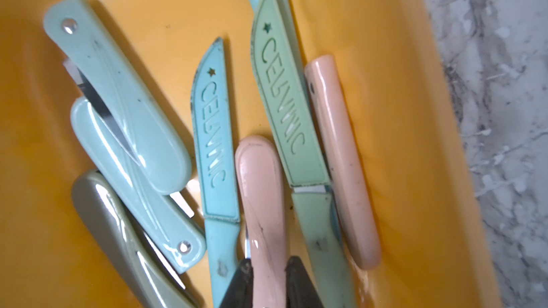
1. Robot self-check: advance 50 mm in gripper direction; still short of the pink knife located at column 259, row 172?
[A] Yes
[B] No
B
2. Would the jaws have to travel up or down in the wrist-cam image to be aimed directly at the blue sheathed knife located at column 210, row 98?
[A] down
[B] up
B
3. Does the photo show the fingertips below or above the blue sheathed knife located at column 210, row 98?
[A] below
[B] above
A
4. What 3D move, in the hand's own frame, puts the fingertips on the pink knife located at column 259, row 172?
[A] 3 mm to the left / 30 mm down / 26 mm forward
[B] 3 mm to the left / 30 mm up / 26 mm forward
B
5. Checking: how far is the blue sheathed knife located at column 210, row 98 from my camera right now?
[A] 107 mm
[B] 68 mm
A
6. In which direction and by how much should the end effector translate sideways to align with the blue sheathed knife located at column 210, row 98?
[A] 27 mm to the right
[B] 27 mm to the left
B
